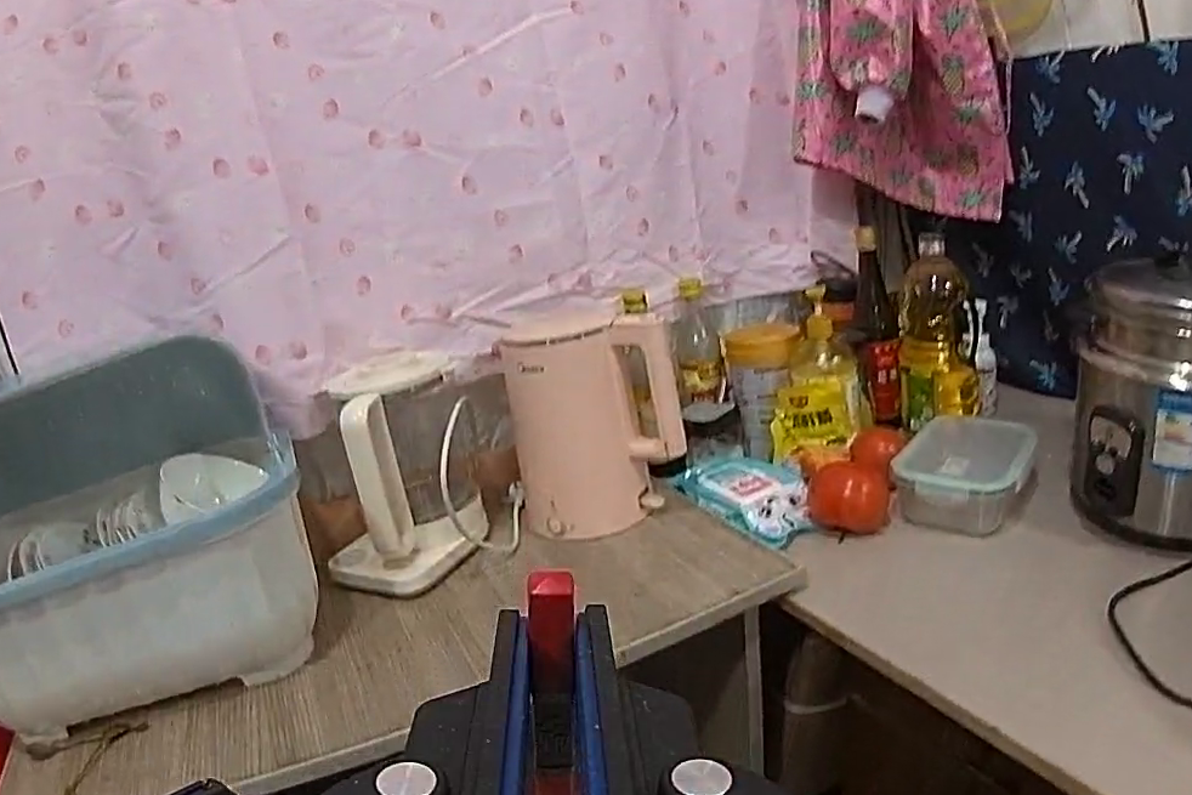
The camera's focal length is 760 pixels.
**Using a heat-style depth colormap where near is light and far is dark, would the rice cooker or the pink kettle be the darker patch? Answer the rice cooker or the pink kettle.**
The pink kettle

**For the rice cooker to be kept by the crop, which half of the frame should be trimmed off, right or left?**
Left

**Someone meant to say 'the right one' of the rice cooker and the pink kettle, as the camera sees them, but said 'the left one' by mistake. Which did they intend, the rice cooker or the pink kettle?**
The rice cooker

